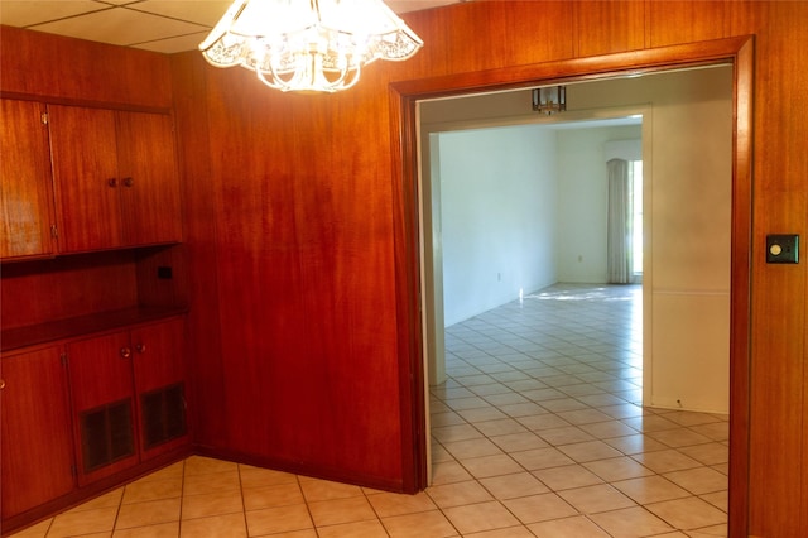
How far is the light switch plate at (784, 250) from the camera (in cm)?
263.7
